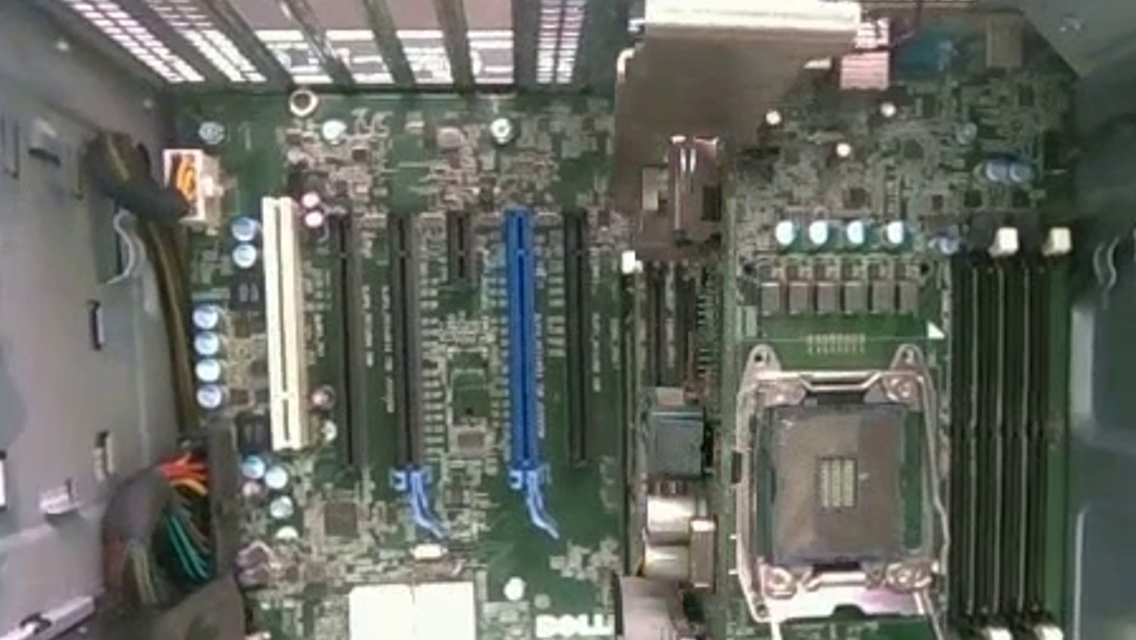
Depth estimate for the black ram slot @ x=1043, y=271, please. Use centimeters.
Roughly 36.8 centimetres.
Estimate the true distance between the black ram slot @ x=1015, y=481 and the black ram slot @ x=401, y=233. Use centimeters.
Just about 24.5 centimetres.
